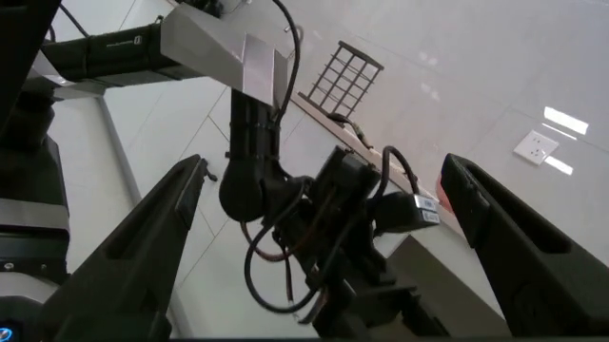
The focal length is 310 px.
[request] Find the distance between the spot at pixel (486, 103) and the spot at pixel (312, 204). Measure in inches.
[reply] Just about 41.0 in.
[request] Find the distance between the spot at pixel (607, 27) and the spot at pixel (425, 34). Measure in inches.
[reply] Just about 22.0 in.
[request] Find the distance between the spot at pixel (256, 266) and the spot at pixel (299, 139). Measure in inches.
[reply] Just about 13.4 in.
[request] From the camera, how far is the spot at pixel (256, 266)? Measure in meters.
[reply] 0.790 m or so.
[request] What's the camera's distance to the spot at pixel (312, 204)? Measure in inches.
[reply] I'd say 12.3 in.
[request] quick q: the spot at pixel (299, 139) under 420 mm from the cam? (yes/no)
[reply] No.
